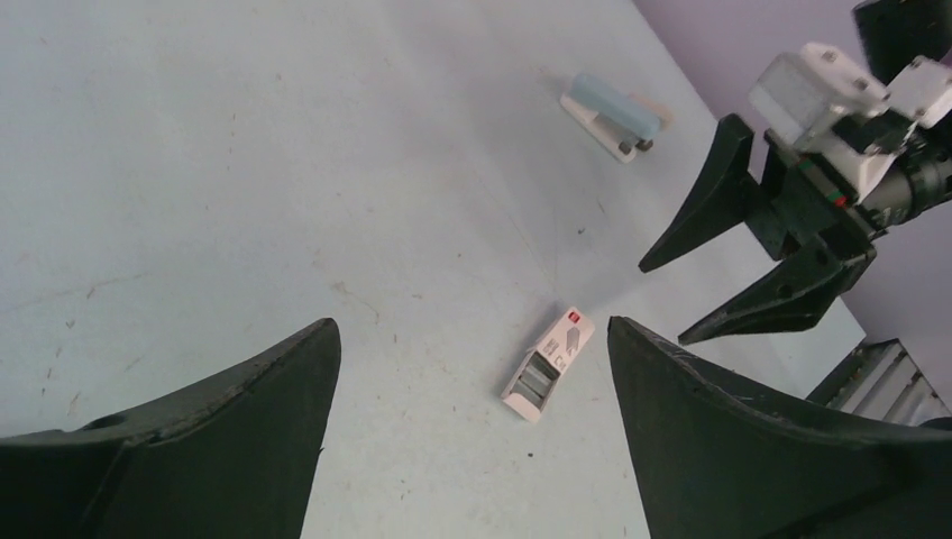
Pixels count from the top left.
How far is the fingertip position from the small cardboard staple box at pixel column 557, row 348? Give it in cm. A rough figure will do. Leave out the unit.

23

